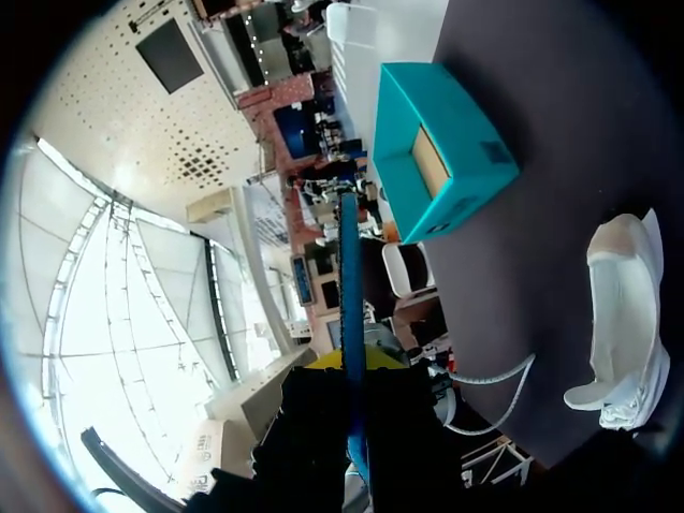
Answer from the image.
(1) What's the camera-distance offset of the surface at (274, 143) beyond the surface at (525, 115)?
a. 158.5 in
b. 222.5 in
c. 113.0 in
d. 312.3 in
Solution: b
(2) Estimate how far the surface at (475, 304) lies from the surface at (391, 118) in the physical scene.
a. 21.2 in
b. 36.8 in
c. 12.2 in
Solution: a
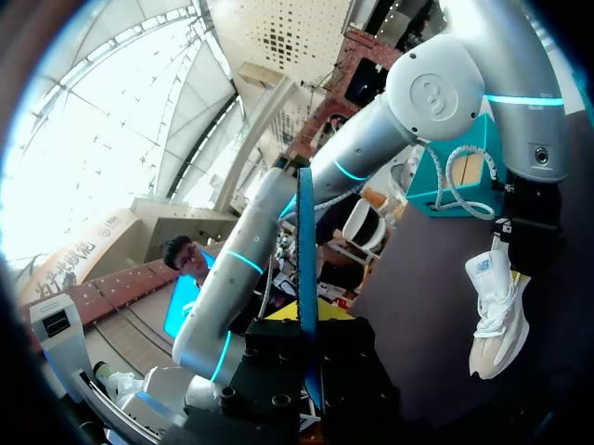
(3) Estimate how far the surface at (155, 318) lies from the surface at (403, 350) in the physical scene.
a. 131.2 in
b. 64.6 in
c. 92.0 in
Solution: a
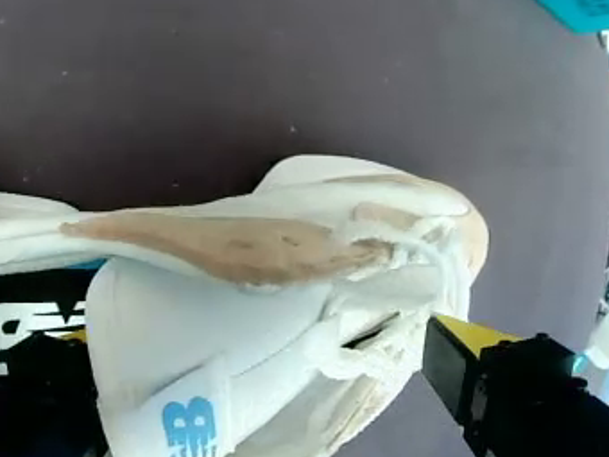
(4) Estimate how far the surface at (547, 9) lies from the surface at (416, 146) in the physical scene.
a. 13.6 in
b. 28.4 in
c. 59.6 in
d. 6.5 in
Solution: a
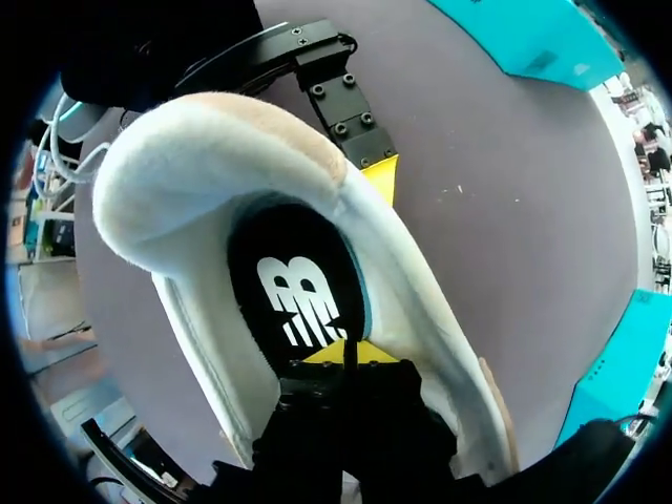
(5) Estimate how far the surface at (524, 314) lies from the surface at (263, 98) in the physical scene.
a. 10.8 in
b. 6.4 in
Solution: a
